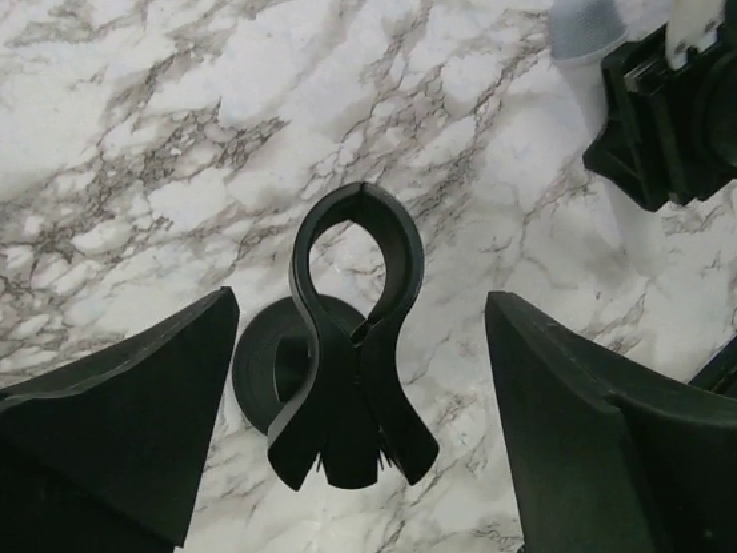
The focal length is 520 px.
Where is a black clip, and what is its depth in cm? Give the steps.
Location: (317, 385)
Opposite edges: (319, 203), (341, 487)
Span in pixels = sqrt((341 - 319)^2 + (487 - 203)^2) = 285 px
Actual span ≈ 8.8 cm
Distance = focal length * actual span / span in pixels = 520 * 8.8 / 285 = 16.1 cm
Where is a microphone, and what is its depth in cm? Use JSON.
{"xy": [587, 25], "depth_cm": 31.6}
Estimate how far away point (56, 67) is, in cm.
40.2
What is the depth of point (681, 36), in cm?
25.0
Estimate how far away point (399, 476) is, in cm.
38.2
